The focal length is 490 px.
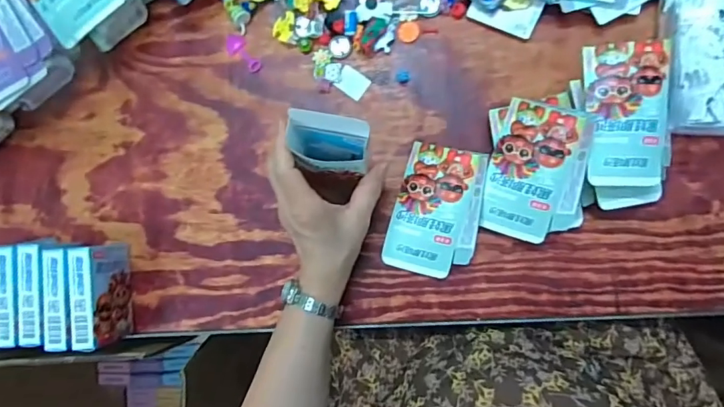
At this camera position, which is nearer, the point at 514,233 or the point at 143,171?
the point at 514,233

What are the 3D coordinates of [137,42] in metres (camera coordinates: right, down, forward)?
(-0.242, -0.174, 0.513)

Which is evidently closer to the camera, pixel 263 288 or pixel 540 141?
pixel 540 141

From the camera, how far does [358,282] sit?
0.478m

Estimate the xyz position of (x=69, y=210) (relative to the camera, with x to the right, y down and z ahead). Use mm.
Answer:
(-311, 7, 505)

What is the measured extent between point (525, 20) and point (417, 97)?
4.91 inches

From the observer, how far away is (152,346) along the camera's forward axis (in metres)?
0.484

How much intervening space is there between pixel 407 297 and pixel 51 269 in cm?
33.2

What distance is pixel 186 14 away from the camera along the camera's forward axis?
0.509 meters

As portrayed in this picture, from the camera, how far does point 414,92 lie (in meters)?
0.484

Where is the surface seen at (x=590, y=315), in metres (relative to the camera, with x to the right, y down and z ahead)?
(0.212, 0.104, 0.458)

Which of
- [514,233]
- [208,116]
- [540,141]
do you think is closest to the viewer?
[540,141]

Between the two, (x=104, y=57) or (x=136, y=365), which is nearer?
(x=104, y=57)

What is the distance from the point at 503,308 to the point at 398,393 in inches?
4.99

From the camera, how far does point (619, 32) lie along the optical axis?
1.532ft

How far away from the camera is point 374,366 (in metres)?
0.499

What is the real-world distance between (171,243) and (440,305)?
28.0 centimetres

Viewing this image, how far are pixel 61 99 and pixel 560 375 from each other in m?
0.565

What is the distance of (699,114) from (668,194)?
0.076m

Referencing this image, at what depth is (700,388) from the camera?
1.511 ft

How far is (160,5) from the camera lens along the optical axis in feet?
1.659

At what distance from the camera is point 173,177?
49.9 cm

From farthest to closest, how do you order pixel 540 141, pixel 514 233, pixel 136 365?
pixel 136 365 > pixel 514 233 > pixel 540 141
